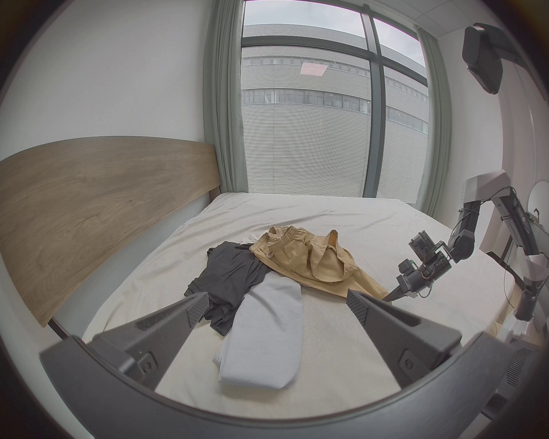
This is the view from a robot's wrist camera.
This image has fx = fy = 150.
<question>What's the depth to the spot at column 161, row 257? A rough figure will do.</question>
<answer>~48 cm</answer>
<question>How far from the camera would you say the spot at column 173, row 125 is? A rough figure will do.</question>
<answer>~72 cm</answer>
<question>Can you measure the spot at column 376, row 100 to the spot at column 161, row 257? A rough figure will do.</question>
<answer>~216 cm</answer>
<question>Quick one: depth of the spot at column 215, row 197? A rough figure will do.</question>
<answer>~138 cm</answer>
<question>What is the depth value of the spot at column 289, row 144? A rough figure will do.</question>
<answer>~139 cm</answer>
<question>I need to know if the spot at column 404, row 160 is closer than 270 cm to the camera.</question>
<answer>yes</answer>
